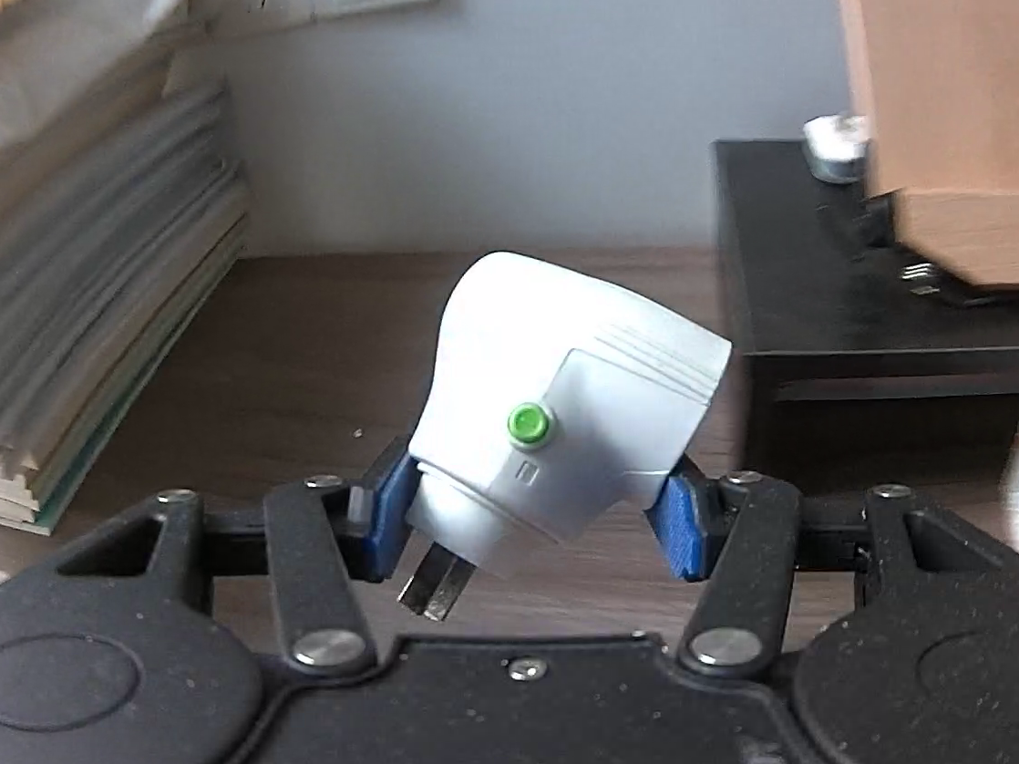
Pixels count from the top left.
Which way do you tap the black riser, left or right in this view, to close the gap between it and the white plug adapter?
left

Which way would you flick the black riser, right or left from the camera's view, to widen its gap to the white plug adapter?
right

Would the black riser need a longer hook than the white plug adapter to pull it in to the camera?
yes

